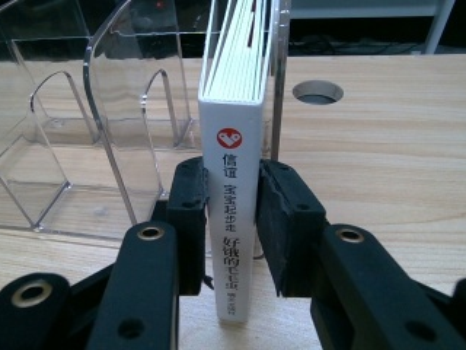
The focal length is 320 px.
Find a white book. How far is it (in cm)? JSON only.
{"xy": [233, 181], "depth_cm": 9.6}
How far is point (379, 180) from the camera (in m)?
0.229
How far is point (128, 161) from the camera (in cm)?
17.4
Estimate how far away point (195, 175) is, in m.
0.093
